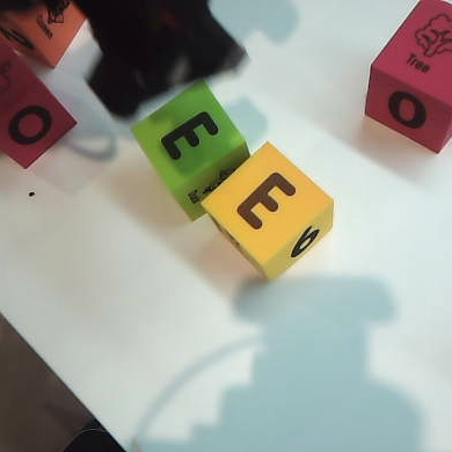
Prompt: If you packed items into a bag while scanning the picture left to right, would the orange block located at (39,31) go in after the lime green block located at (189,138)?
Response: no

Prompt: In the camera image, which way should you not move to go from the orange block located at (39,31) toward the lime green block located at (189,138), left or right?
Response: left

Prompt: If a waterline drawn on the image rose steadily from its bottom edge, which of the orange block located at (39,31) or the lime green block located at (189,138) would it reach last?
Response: the orange block

